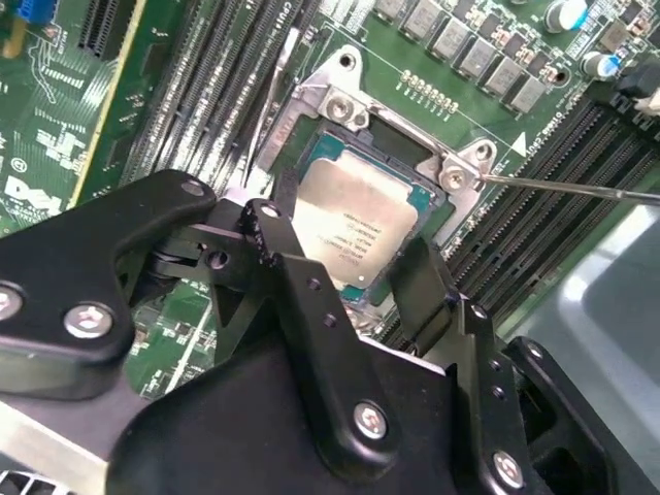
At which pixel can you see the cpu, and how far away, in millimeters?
[357, 222], 147 millimeters

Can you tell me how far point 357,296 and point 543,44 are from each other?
0.354 ft

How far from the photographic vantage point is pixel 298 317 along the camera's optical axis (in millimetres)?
76

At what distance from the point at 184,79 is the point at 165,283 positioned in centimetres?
7.1

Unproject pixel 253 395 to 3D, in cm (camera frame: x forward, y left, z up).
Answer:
(6.5, 1.2, -2.4)

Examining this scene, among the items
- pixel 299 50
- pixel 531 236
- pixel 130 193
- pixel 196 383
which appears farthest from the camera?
pixel 531 236

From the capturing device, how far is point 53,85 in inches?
5.21

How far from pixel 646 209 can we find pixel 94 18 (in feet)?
0.65

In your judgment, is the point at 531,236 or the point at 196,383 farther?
the point at 531,236

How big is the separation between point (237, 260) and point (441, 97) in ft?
0.28

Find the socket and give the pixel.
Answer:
[339, 102]

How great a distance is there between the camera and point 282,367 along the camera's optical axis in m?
0.07

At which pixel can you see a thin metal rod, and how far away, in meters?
[579,190], 0.107 meters

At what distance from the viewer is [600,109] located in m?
0.13

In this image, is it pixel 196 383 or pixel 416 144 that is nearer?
pixel 196 383

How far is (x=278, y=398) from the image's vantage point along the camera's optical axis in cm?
6.7

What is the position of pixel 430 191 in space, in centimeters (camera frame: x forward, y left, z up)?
(14.5, -3.6, 1.9)

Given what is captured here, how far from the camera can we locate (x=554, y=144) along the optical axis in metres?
0.14

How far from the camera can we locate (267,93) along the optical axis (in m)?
0.13

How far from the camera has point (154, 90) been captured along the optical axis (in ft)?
0.43
